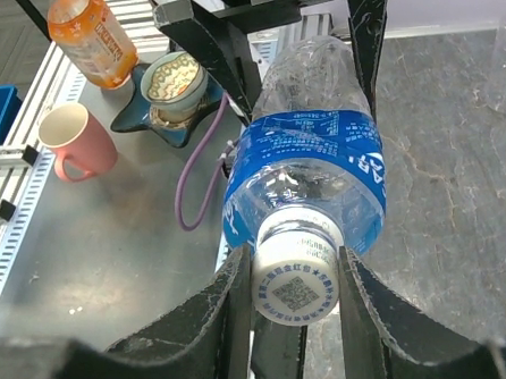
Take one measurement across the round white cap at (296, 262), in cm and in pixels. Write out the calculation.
Physical size ≈ 4.0 cm
Opposite edges: (292, 325), (300, 206)
Size in pixels = √((300 - 292)² + (325 - 206)²) = 119 px
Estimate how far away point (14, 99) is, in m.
1.387
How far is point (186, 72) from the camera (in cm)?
73.8
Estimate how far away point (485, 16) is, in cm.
78.7
